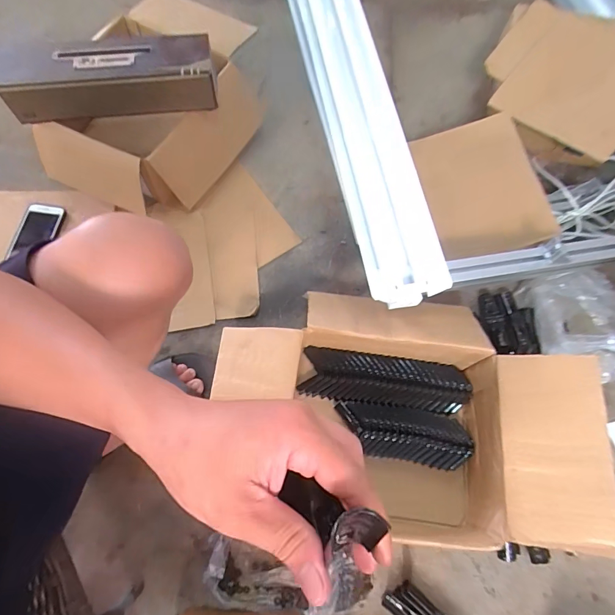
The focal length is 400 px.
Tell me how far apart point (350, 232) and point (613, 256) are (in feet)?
1.61

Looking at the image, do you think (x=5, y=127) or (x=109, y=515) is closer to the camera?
(x=109, y=515)

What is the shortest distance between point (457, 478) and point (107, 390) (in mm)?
639

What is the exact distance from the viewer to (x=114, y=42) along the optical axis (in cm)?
77.1

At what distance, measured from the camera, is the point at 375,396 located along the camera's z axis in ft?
2.33

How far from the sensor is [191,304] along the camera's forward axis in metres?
0.76

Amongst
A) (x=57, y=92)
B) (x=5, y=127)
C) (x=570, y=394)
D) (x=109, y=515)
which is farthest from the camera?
(x=5, y=127)

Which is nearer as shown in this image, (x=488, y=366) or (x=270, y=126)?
(x=488, y=366)

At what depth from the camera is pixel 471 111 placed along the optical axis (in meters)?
1.05

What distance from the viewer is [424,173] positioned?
872mm

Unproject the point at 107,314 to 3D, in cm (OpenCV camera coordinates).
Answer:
(-18.1, 0.7, 35.4)

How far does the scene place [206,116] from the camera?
835 millimetres

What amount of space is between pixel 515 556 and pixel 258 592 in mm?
419

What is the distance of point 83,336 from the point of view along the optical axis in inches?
11.38

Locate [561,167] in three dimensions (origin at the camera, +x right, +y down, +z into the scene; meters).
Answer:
(0.649, -0.358, 1.032)

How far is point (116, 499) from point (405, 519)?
19.23 inches

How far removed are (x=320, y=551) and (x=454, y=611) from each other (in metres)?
0.59

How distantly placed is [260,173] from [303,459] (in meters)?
0.82

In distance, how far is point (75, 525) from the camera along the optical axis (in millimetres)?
655

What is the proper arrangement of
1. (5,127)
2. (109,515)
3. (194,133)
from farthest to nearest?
(5,127) → (194,133) → (109,515)

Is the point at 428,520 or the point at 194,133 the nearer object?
the point at 428,520

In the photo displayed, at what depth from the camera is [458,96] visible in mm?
1063

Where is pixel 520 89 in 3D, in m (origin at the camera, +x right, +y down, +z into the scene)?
(0.484, -0.498, 0.919)
